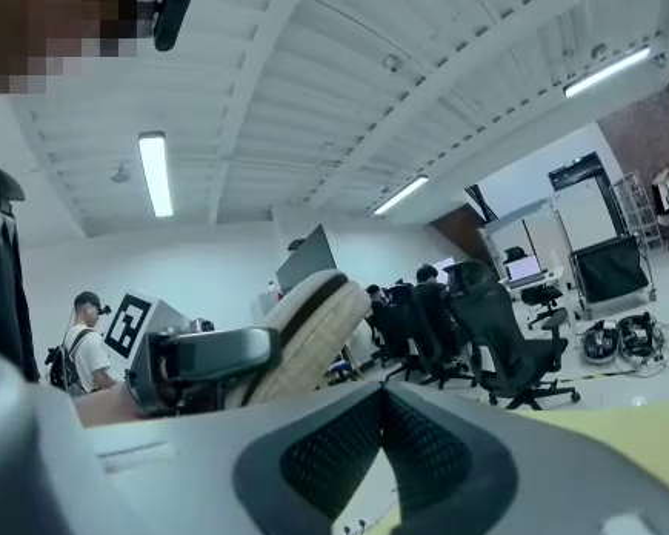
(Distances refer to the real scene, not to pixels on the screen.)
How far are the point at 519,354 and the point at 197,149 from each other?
3074 mm

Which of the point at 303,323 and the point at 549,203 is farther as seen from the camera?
the point at 549,203

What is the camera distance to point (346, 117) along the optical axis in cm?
218.1

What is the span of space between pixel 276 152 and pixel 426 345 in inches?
100.59

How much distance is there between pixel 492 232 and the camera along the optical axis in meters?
3.947

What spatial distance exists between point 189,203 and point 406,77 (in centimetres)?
297.2

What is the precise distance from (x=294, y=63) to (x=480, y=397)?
3042 mm

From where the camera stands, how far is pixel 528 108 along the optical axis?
6.635ft

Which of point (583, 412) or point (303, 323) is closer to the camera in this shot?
point (303, 323)

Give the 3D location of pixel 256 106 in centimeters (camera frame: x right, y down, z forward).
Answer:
(-74.5, -138.7, 181.5)

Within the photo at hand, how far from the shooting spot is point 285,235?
354.1 centimetres

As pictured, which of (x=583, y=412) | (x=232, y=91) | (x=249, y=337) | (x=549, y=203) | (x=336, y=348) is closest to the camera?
(x=249, y=337)

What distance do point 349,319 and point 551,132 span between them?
4.158 meters

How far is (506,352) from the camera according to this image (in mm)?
994

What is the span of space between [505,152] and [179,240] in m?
4.937

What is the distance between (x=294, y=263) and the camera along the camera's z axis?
2.129 meters

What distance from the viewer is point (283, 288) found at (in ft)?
8.278

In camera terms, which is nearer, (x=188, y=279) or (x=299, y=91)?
(x=299, y=91)

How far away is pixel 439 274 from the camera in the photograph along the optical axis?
2469mm

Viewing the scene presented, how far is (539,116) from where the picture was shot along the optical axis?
6.933 ft

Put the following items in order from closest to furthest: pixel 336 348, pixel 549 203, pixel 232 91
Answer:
pixel 336 348 < pixel 232 91 < pixel 549 203

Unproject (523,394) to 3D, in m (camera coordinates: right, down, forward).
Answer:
(1.160, 0.838, 1.047)

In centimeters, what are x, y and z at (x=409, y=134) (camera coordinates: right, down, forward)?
(90.7, -173.7, 262.4)
